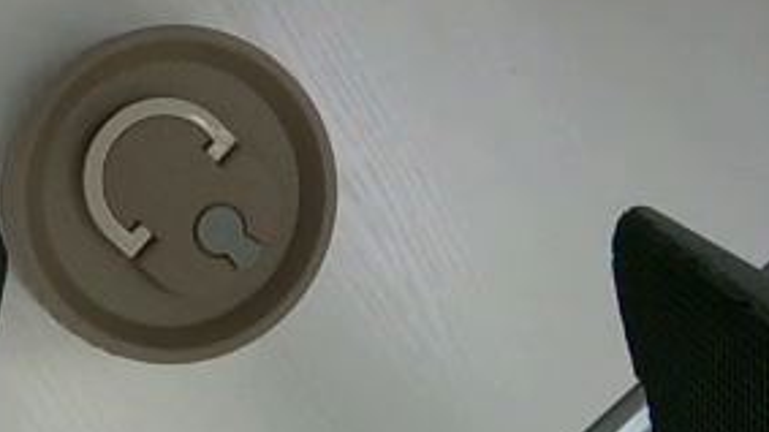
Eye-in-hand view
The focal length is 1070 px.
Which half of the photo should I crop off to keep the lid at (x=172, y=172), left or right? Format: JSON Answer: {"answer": "right"}
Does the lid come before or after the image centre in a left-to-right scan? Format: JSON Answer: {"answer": "before"}
